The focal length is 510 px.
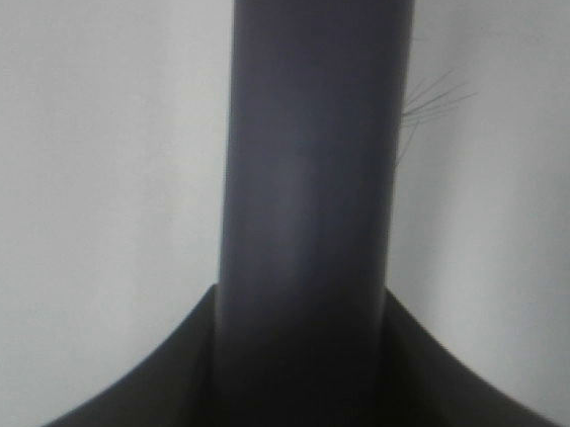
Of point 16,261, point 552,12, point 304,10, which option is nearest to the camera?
point 304,10

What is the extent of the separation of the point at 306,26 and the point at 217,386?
6.4cm

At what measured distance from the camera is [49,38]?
0.24 meters

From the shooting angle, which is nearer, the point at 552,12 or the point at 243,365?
the point at 243,365

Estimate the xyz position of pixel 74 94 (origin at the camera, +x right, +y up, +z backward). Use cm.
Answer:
(-10.2, 5.8, -24.8)

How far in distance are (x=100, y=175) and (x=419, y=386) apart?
0.710 ft

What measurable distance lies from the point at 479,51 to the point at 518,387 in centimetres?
17.9

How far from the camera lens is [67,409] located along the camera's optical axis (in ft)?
0.95

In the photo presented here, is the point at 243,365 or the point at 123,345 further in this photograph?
the point at 123,345

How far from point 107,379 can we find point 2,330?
0.06 metres

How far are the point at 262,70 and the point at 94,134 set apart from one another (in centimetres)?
19.4

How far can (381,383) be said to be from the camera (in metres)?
0.10

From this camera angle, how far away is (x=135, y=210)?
0.26m

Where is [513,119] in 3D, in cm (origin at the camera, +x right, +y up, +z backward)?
(11.1, 4.6, -24.4)

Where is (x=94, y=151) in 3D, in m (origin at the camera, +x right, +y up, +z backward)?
(-0.095, 0.031, -0.254)

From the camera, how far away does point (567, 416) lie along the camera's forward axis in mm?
282

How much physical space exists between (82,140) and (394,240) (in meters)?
0.16

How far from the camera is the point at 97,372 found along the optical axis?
11.13 inches

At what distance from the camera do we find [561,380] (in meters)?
0.28

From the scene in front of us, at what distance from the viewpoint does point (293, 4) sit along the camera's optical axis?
7.9 cm

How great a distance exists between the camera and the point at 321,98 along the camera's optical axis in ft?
0.26

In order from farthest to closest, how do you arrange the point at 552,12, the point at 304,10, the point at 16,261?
the point at 16,261 > the point at 552,12 > the point at 304,10

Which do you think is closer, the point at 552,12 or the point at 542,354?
the point at 552,12
